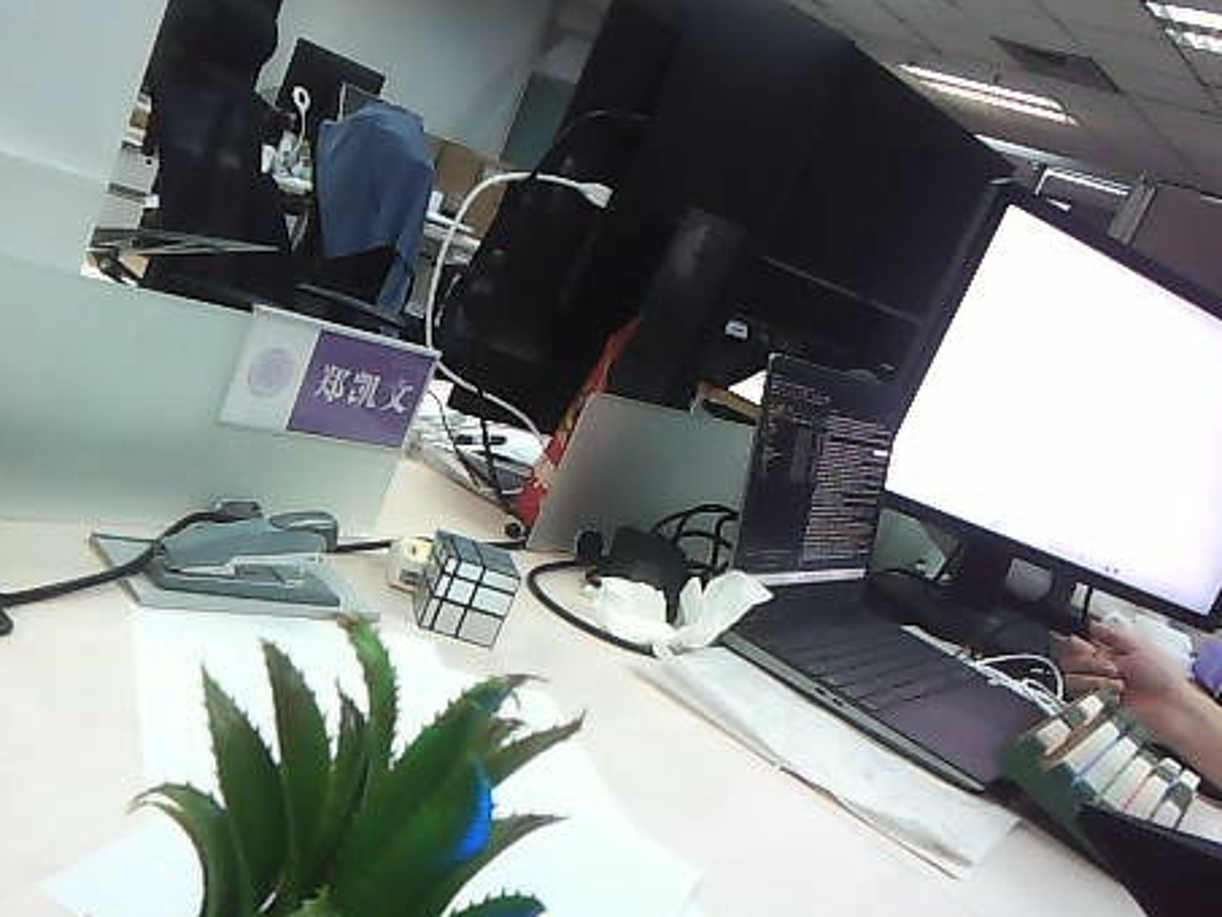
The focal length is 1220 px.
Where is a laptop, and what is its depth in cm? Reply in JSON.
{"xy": [856, 556], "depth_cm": 130.8}
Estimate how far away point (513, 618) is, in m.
0.96
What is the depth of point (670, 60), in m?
1.22
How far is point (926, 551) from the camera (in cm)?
155.7
